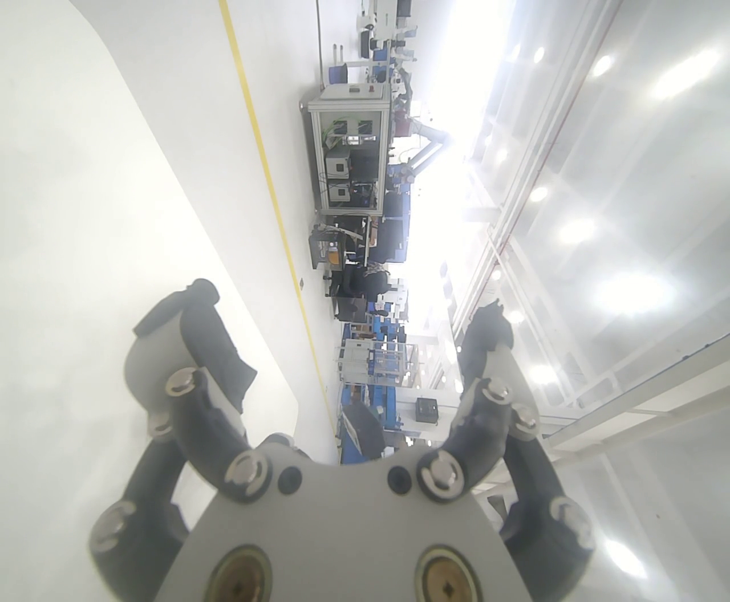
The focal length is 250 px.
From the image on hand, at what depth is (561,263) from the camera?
456.6cm

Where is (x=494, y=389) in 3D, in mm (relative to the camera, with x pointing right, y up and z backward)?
(46, -29, -82)

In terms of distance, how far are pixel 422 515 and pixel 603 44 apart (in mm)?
6815

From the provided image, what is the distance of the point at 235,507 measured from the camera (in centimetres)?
6.0

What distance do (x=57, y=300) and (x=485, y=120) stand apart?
328.00 inches

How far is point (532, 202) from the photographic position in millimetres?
5260

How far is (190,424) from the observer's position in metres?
0.07

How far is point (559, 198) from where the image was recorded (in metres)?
4.63

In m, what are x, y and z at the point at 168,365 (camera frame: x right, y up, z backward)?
(-0.061, -0.022, -0.085)

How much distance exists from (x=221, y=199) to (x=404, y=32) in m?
7.05

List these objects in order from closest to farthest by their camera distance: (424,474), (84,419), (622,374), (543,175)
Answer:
1. (424,474)
2. (84,419)
3. (622,374)
4. (543,175)

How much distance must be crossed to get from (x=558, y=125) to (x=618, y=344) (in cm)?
393.1

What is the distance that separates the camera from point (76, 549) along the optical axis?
23.3 cm

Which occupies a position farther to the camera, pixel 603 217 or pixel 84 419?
pixel 603 217

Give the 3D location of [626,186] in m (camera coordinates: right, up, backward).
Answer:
(3.737, 1.533, -3.454)

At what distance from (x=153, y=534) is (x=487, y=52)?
329.47 inches

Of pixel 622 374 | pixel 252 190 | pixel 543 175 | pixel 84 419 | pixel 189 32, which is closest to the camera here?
pixel 84 419

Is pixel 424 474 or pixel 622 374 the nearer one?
pixel 424 474

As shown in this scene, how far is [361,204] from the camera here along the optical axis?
342.1cm

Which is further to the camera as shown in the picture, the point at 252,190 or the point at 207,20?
the point at 252,190

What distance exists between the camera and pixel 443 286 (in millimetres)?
7059

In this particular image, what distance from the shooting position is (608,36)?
3.89 m

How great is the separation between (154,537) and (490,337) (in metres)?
0.12
